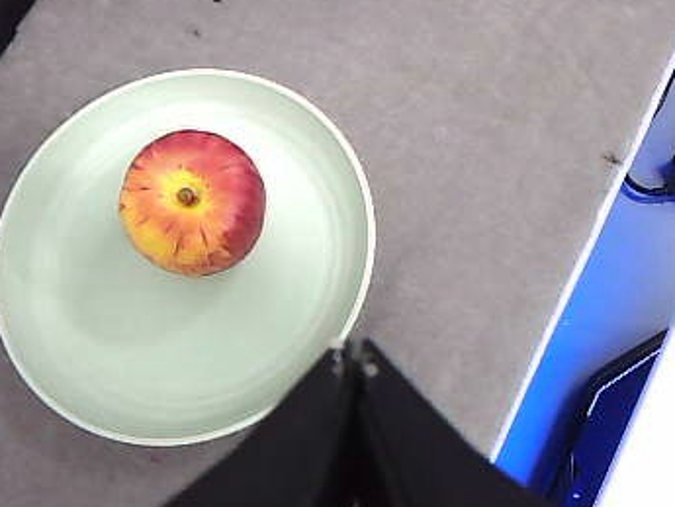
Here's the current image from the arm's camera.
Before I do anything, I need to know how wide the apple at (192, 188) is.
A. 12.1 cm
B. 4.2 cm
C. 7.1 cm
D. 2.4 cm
C.
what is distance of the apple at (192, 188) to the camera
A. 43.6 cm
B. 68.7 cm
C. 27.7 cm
A.
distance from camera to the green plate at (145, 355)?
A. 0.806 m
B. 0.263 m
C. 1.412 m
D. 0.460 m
D.
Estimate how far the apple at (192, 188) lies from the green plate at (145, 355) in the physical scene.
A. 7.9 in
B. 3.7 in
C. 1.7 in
B.
